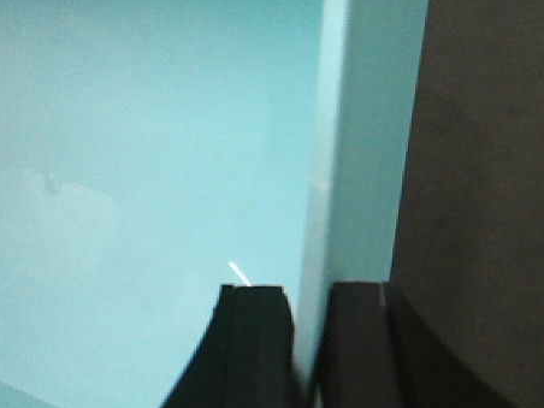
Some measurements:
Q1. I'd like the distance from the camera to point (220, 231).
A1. Around 0.222 metres

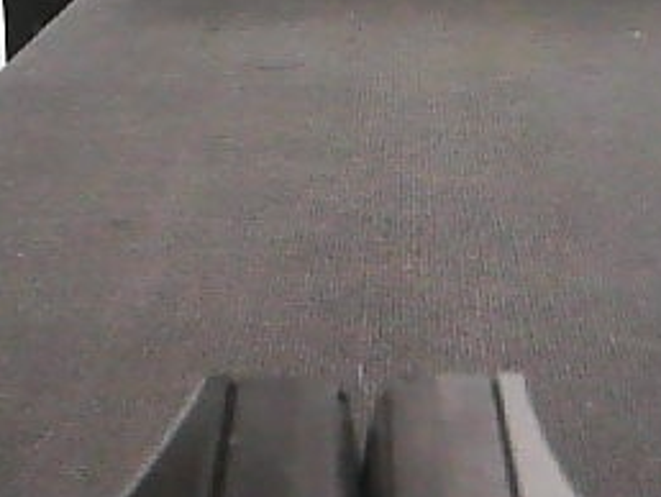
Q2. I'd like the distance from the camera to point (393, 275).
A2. Around 0.514 metres

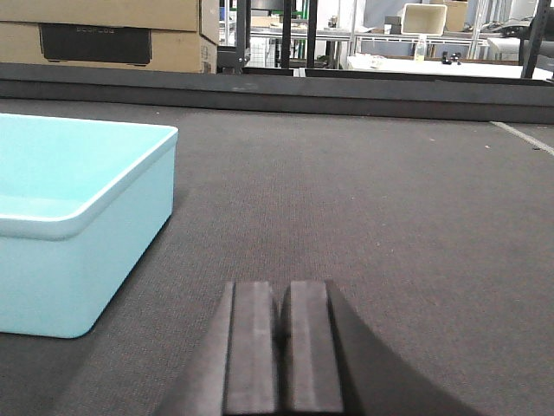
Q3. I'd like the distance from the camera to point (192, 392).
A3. Around 0.075 metres

